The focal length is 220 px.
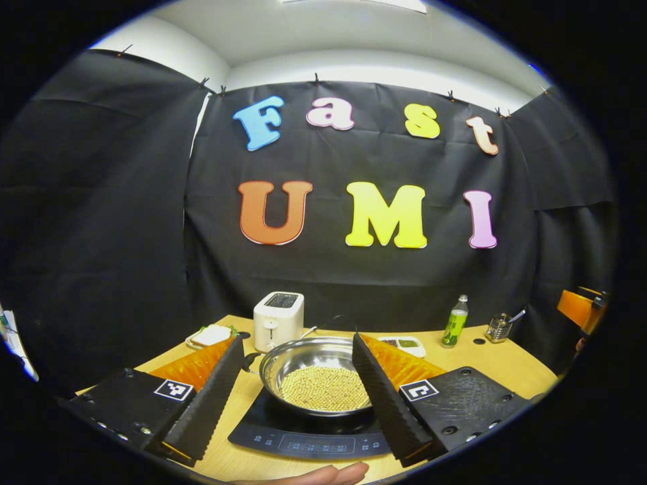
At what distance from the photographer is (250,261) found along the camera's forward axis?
0.841 metres

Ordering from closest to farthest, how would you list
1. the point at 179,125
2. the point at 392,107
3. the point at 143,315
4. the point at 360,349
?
1. the point at 360,349
2. the point at 143,315
3. the point at 179,125
4. the point at 392,107

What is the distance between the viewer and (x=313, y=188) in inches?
33.94

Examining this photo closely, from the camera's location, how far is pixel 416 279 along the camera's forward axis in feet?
2.652

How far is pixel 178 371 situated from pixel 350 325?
0.835 meters

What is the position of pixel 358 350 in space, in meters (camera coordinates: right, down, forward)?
(0.025, 0.081, 0.126)

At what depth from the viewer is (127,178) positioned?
0.517 meters

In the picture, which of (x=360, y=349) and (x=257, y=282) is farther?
(x=257, y=282)

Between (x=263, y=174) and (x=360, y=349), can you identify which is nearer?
(x=360, y=349)

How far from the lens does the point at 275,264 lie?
2.781ft

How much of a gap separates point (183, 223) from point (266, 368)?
78.2 cm

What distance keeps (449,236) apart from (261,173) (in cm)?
86.2

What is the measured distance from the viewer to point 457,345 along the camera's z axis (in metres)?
0.546

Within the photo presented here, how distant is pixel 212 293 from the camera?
820 mm

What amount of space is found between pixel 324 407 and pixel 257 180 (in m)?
0.916

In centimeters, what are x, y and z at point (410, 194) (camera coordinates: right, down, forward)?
(36.8, -22.8, 83.1)

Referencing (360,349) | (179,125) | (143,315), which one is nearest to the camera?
(360,349)

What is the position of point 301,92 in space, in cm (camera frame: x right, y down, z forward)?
(-9.2, -90.5, 87.8)

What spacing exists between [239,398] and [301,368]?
15.8 cm

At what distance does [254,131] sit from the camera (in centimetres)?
86.0

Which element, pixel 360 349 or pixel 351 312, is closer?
pixel 360 349

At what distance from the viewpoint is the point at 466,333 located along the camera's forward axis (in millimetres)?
626

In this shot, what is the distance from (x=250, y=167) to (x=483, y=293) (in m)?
1.222
